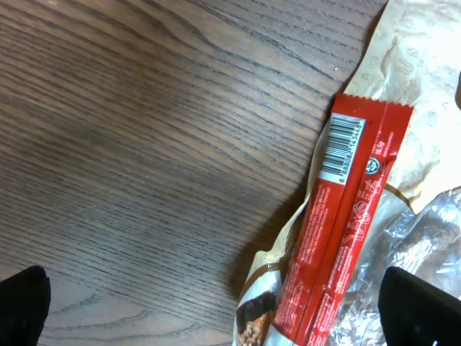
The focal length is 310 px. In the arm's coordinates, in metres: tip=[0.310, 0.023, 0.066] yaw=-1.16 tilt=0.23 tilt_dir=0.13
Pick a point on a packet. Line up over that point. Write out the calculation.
Packet: pixel (438, 67)
Spot straight below the gripper: (199, 203)
Error right in the image ≈ 0.107 m
Error up in the image ≈ 0.069 m
Image right, in the arm's axes = (cos(yaw), sin(yaw)) = (cos(-1.16), sin(-1.16)) = (0.399, -0.917)
Image up, in the arm's axes = (-sin(yaw), cos(yaw)) = (0.917, 0.399)
Move = error right · image right + error up · image up = 0.107 · (0.399, -0.917) + 0.069 · (0.917, 0.399) = (0.106, -0.071) m
Goal = tip + move = (0.310, 0.023) + (0.106, -0.071) = (0.416, -0.048) m
Distance to move = √(0.106² + (-0.071)²) = 0.128 m
Lined up before the move (within 0.02 m)? 0.128 ≥ 0.02, so no
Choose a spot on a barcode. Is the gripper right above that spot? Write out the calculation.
Barcode: pixel (347, 125)
Spot straight below the gripper: (199, 203)
Error right in the image ≈ 0.070 m
Error up in the image ≈ 0.043 m
Image right, in the arm's axes = (cos(yaw), sin(yaw)) = (cos(-1.16), sin(-1.16)) = (0.399, -0.917)
Image up, in the arm's axes = (-sin(yaw), cos(yaw)) = (0.917, 0.399)
Move = error right · image right + error up · image up = 0.070 · (0.399, -0.917) + 0.043 · (0.917, 0.399) = (0.067, -0.047) m
Goal = tip + move = (0.310, 0.023) + (0.067, -0.047) = (0.377, -0.024) m
Distance to move = √(0.067² + (-0.047)²) = 0.082 m
Lined up (within 0.02 m)? 0.082 ≥ 0.02, so no
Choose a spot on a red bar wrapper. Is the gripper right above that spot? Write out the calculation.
Red bar wrapper: pixel (359, 149)
Spot straight below the gripper: (199, 203)
Error right in the image ≈ 0.074 m
Error up in the image ≈ 0.032 m
Image right, in the arm's axes = (cos(yaw), sin(yaw)) = (cos(-1.16), sin(-1.16)) = (0.399, -0.917)
Image up, in the arm's axes = (-sin(yaw), cos(yaw)) = (0.917, 0.399)
Move = error right · image right + error up · image up = 0.074 · (0.399, -0.917) + 0.032 · (0.917, 0.399) = (0.059, -0.055) m
Goal = tip + move = (0.310, 0.023) + (0.059, -0.055) = (0.369, -0.032) m
Distance to move = √(0.059² + (-0.055)²) = 0.081 m
Lined up (within 0.02 m)? 0.081 ≥ 0.02, so no
